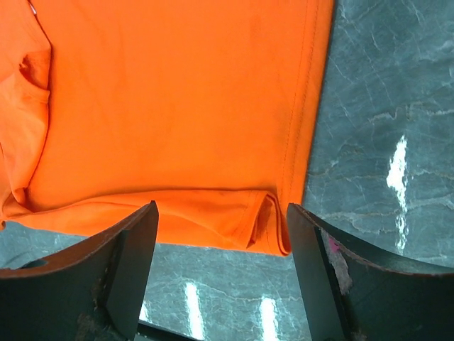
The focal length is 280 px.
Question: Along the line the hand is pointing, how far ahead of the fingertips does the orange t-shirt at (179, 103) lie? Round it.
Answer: 12 cm

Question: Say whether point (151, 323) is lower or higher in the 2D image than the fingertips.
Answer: Lower

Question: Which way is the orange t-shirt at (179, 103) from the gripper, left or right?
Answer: Left

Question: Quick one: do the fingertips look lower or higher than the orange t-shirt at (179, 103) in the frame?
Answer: Lower

